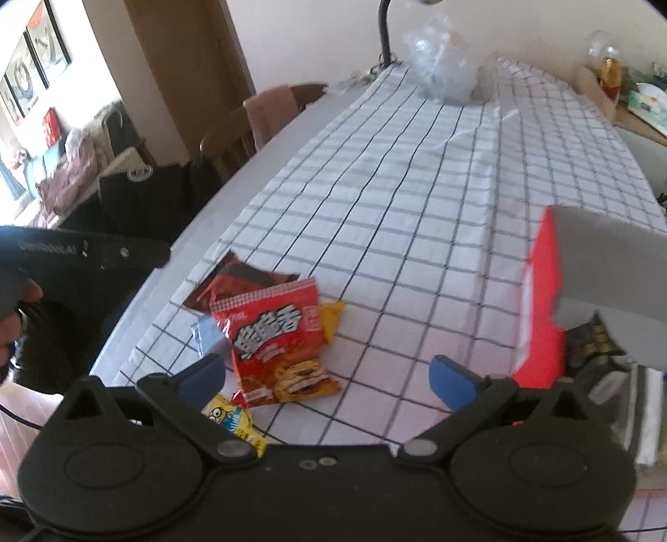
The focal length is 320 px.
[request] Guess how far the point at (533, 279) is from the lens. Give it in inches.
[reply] 9.3 in.
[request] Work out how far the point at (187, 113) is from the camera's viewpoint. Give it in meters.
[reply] 1.926 m.
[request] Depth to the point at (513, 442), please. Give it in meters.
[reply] 0.051 m.
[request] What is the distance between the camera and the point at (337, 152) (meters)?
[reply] 0.540 m.
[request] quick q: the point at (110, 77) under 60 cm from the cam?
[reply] No.
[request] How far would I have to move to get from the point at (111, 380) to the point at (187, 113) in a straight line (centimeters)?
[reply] 221.6 cm.
